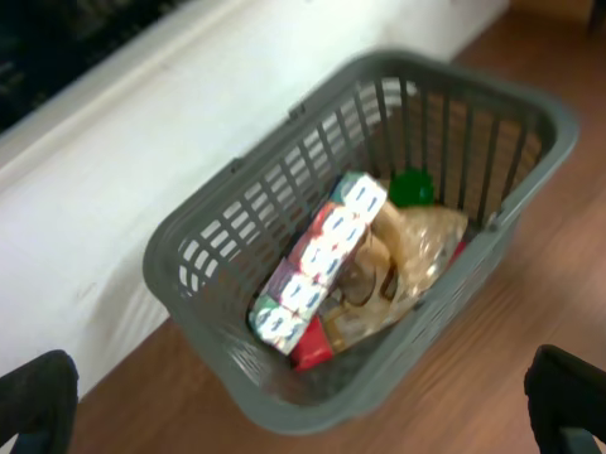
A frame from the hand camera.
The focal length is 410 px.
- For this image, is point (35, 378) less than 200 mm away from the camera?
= Yes.
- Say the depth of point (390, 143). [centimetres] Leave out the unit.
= 63.5
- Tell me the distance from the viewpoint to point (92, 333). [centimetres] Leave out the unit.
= 65.9
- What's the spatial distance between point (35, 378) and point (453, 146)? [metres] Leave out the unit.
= 0.585
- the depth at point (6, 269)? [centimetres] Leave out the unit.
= 52.6
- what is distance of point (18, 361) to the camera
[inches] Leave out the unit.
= 23.6
